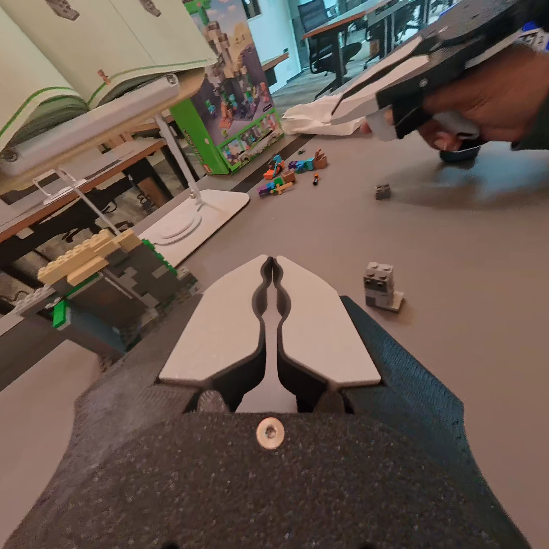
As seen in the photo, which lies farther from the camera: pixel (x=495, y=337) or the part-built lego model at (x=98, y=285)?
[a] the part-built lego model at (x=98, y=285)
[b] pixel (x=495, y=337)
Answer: a
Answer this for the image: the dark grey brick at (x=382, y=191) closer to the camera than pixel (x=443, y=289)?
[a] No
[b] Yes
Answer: a
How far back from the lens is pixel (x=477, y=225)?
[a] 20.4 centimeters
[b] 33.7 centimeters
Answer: a
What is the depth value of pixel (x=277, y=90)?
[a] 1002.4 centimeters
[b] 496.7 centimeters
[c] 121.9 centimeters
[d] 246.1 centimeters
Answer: b
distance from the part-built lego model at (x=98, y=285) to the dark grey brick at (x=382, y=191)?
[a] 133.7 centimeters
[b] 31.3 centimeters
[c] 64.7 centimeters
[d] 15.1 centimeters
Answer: b
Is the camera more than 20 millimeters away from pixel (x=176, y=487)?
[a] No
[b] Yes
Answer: b
